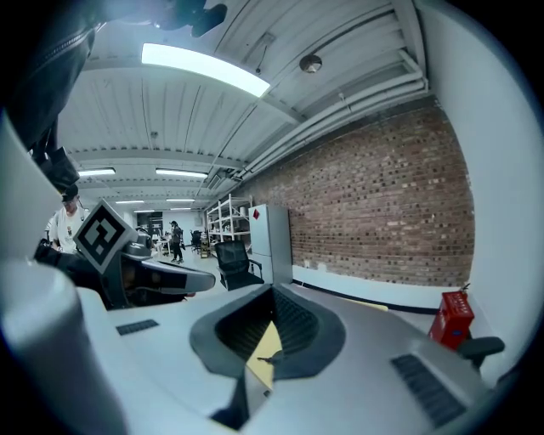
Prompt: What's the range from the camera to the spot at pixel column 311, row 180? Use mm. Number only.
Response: 2018

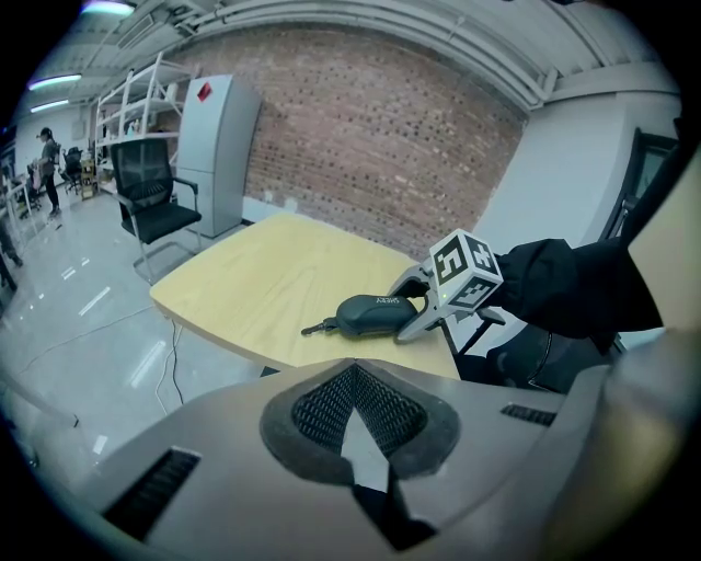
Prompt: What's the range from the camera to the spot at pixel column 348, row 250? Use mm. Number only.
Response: 544

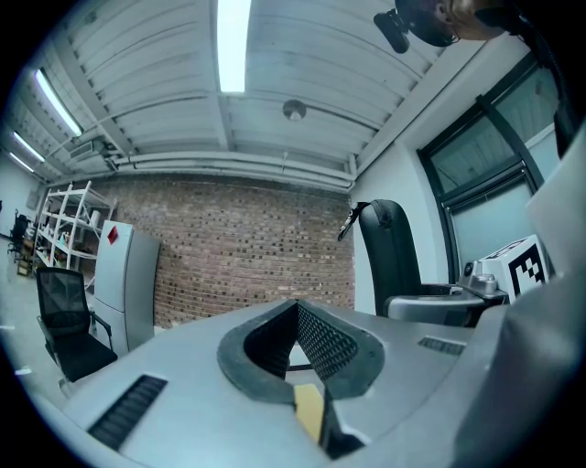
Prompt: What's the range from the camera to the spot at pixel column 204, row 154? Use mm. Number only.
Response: 1355

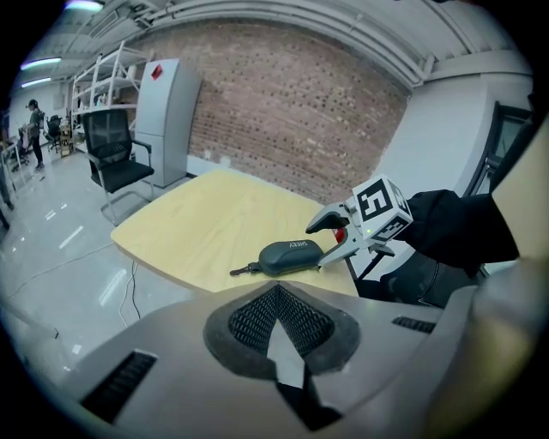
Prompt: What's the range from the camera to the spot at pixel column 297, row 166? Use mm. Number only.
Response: 1672

